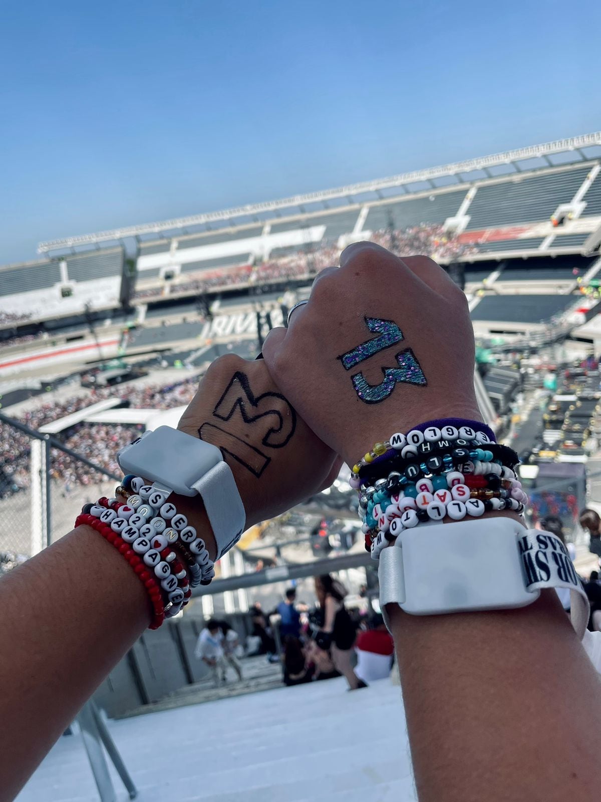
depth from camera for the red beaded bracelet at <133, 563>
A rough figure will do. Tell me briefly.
Approximately 30 cm.
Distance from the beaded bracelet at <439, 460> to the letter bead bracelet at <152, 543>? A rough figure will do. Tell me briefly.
Best guess: 13 cm.
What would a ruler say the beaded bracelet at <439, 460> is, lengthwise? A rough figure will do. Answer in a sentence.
It comes to about 7 cm.
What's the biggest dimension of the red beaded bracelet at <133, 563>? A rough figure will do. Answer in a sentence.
That's around 5 cm.
